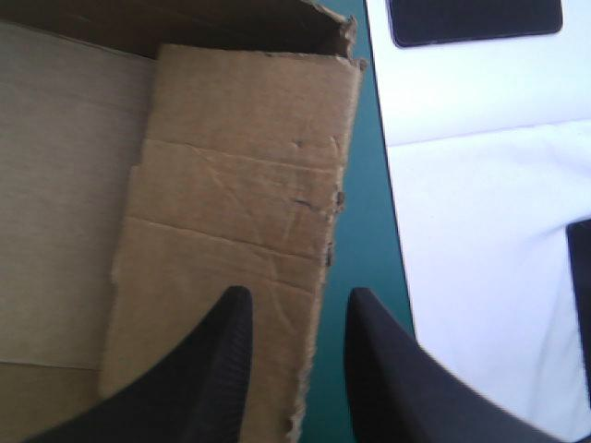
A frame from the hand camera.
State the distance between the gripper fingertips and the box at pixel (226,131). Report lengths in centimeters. The box is 11.3 centimeters away.
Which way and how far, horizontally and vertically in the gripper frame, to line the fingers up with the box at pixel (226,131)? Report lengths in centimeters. Go 3.3 centimeters to the left and 2.9 centimeters up.
